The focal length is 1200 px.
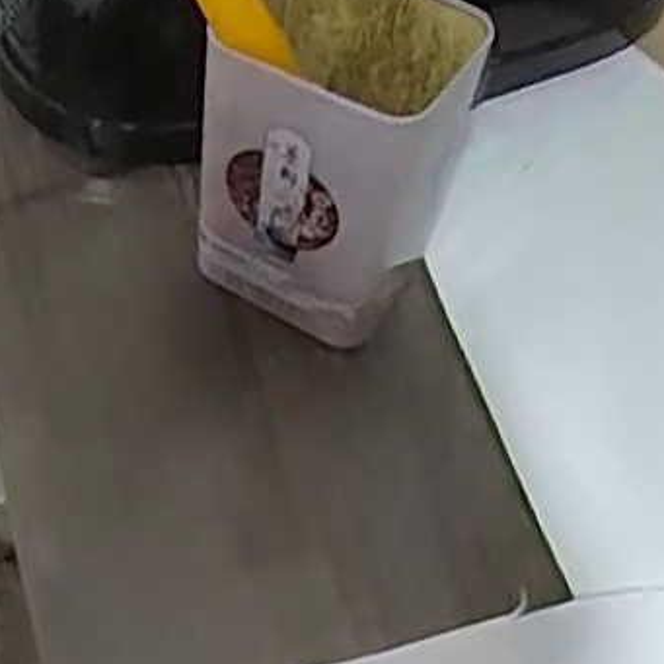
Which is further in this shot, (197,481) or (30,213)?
(30,213)

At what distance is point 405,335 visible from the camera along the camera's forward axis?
17.39 inches

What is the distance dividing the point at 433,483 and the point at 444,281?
0.269ft

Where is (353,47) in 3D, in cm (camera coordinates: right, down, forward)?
(0.7, -9.6, 41.0)

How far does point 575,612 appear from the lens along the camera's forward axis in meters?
0.374

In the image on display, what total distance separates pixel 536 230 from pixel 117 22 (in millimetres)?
180

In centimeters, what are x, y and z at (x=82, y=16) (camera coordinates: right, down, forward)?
(-9.4, -11.9, 45.1)

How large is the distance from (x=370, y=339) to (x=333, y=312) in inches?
0.86

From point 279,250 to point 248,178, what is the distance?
31 mm

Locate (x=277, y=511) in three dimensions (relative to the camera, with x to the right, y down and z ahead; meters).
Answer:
(-0.018, 0.060, 0.401)

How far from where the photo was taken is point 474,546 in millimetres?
400

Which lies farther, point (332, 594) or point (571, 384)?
point (571, 384)

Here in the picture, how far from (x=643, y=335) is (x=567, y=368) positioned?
34mm

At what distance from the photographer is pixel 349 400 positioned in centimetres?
42.7

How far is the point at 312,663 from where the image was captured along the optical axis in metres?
0.369

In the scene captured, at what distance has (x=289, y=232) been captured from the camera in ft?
1.303

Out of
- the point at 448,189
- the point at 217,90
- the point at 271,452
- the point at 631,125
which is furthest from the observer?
the point at 631,125

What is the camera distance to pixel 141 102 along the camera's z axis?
1.574 feet

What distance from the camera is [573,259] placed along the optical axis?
46.8cm

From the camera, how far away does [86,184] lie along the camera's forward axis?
1.497ft

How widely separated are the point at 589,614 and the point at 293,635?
90 mm

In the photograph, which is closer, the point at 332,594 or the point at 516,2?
the point at 332,594

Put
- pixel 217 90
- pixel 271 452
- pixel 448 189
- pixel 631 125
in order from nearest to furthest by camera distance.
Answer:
pixel 217 90 → pixel 271 452 → pixel 448 189 → pixel 631 125
